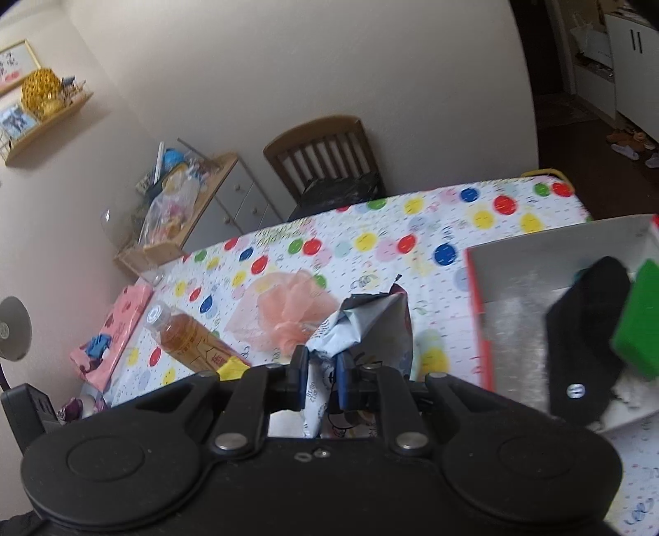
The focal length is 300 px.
**Question:** distance camera the small cluttered wooden cabinet @ 197,215
In inches, please. Number only.
**Answer:** 37.8

**Question:** distance camera the pink patterned pack @ 113,332
In inches, please. Number only.
**Answer:** 30.4

**Question:** Guess how far the red-edged box @ 477,313 is from the lens. In inches, please. Number only.
**Answer:** 10.1

